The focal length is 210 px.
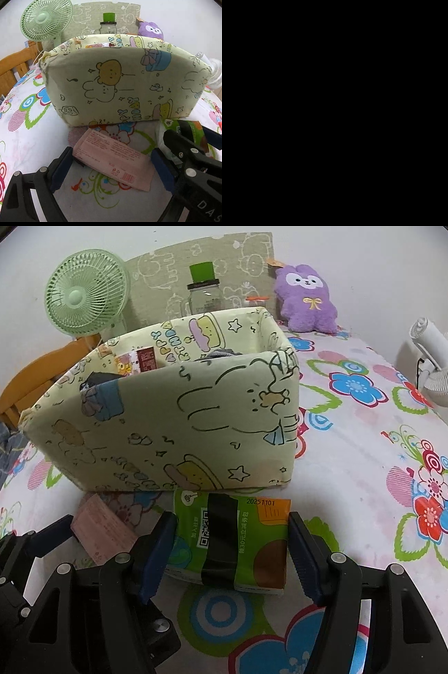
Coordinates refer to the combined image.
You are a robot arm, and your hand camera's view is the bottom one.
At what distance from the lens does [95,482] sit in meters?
0.152

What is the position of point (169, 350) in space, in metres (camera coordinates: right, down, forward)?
(-0.061, -0.111, 0.215)

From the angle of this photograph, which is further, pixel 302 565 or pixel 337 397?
pixel 337 397

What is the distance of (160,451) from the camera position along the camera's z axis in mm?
122

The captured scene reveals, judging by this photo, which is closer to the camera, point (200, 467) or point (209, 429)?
point (209, 429)

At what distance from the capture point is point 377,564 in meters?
0.093

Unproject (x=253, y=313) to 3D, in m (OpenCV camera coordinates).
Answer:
(0.029, -0.139, 0.183)

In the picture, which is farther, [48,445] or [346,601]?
[48,445]

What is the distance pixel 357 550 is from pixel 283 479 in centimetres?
7.0

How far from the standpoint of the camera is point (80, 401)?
93 millimetres

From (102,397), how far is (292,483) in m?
0.135

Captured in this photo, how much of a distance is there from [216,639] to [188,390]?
0.434ft

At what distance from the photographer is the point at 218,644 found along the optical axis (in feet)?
0.267

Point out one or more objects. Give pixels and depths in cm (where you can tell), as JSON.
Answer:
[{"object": "green tissue pack", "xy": [232, 539], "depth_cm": 10.4}, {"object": "green lid", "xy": [203, 272]}, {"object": "purple plush", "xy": [304, 298], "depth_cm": 35.9}, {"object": "green fan", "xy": [83, 295]}]

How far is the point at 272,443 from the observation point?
113 mm

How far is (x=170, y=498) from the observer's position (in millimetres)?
157

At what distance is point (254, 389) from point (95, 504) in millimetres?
152

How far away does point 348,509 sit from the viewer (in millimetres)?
125
